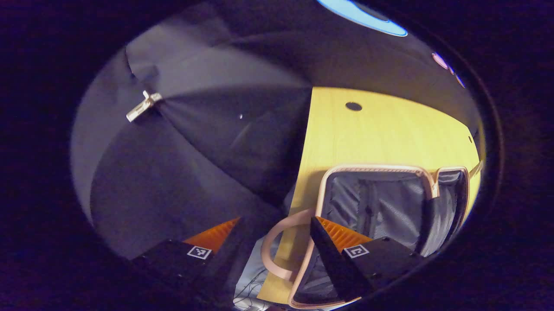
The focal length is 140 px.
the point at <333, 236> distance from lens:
88 millimetres
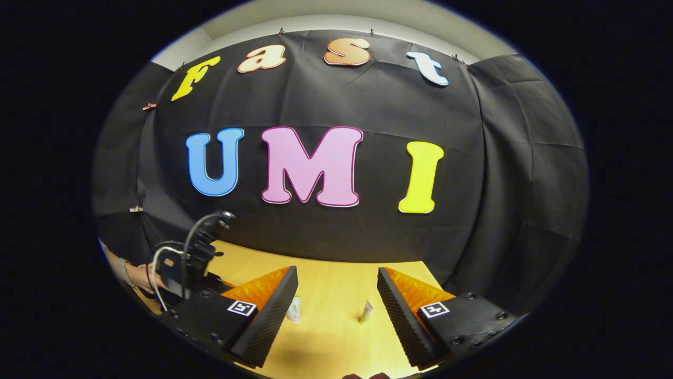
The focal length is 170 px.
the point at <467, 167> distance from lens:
554 millimetres
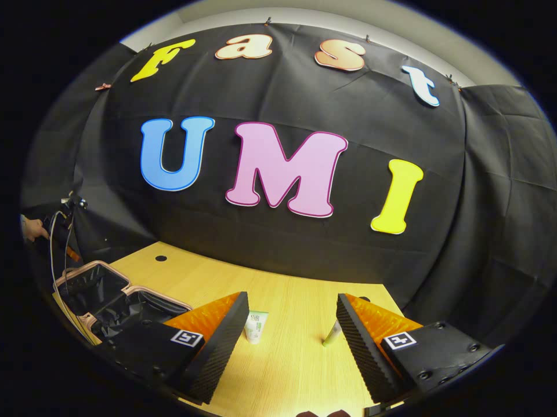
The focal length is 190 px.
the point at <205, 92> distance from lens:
503 millimetres
